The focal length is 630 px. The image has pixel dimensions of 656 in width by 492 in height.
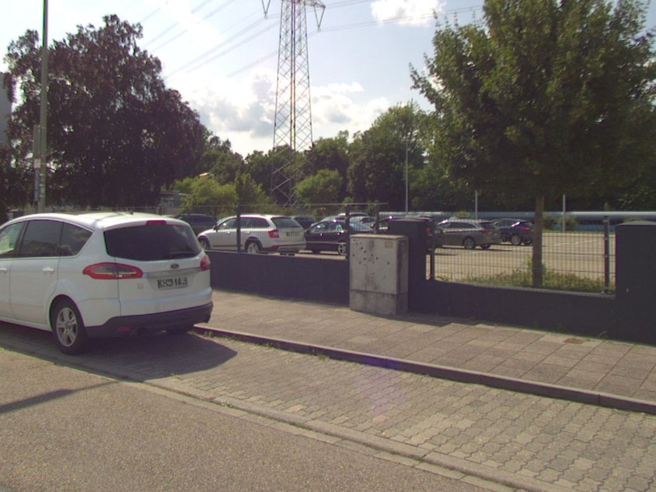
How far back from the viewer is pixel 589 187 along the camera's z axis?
36.5ft

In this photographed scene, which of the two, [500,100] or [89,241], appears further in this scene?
[500,100]

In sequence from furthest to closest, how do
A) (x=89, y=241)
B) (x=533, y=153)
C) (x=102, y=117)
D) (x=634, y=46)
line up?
(x=102, y=117)
(x=533, y=153)
(x=634, y=46)
(x=89, y=241)

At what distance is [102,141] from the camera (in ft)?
126

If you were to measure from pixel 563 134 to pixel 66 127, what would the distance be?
139 ft

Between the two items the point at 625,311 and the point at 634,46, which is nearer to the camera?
the point at 625,311

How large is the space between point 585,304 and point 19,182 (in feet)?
133

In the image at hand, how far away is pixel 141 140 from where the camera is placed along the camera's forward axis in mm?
45102

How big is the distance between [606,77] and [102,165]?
33.8m

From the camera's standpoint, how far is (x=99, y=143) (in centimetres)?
3732

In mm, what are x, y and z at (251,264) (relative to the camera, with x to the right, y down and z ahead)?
(-1367, 320, 11070)

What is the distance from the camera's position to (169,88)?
40.9 meters

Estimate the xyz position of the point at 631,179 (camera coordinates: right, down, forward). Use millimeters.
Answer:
(4918, -1084, 10936)

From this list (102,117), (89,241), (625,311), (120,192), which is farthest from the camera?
(120,192)

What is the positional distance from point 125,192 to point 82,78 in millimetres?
8628

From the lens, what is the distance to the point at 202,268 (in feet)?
24.7

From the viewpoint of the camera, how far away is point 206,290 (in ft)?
24.9

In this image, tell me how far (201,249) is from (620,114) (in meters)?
7.87

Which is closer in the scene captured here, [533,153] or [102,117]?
[533,153]

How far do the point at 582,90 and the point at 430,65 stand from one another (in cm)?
338

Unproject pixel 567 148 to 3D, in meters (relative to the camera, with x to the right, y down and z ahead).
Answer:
(3.55, -1.44, 9.84)

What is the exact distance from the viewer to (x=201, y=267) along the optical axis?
7534 millimetres

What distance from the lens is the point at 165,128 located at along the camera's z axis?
38.9 metres
